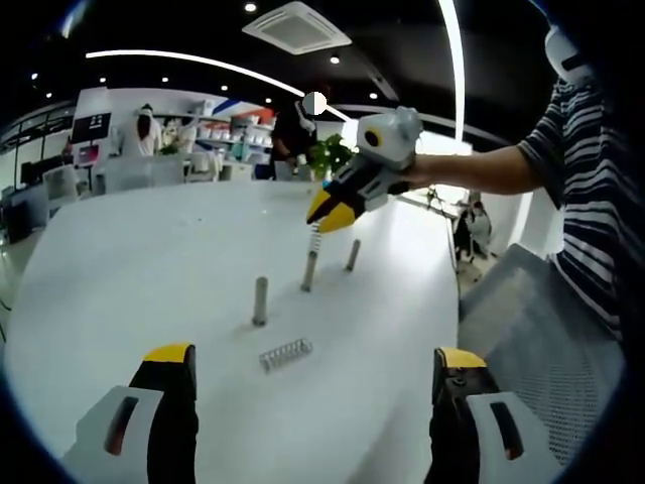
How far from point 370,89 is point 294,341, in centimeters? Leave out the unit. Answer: 516.7
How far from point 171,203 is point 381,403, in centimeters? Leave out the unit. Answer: 75.8
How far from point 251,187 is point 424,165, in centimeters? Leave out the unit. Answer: 98.3
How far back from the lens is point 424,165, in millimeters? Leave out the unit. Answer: 268
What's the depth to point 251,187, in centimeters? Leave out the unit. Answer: 107.4
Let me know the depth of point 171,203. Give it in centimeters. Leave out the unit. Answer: 58.0
